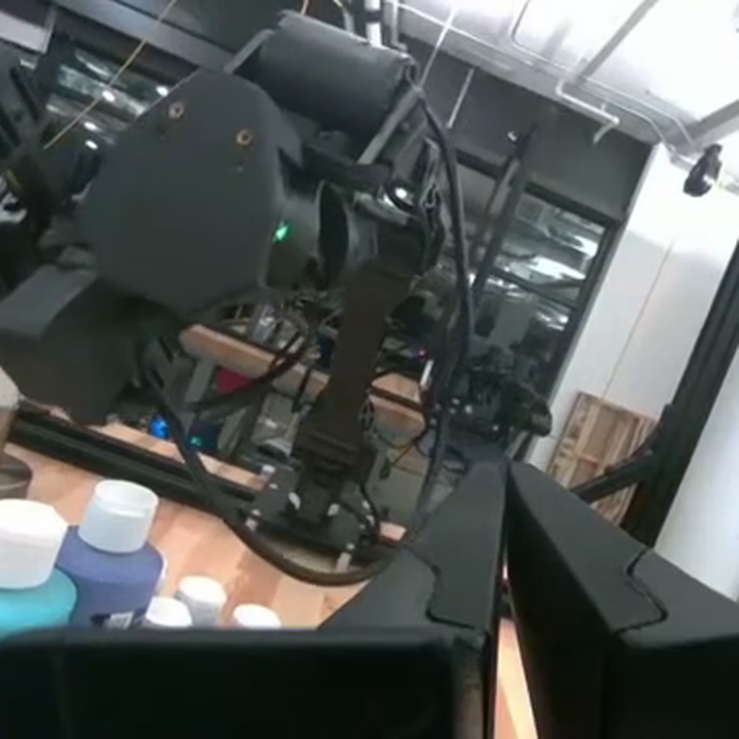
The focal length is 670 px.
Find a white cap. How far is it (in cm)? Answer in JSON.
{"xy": [21, 524], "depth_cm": 24.1}
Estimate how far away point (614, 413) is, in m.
4.476
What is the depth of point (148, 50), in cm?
382.3
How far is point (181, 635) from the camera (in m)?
0.034
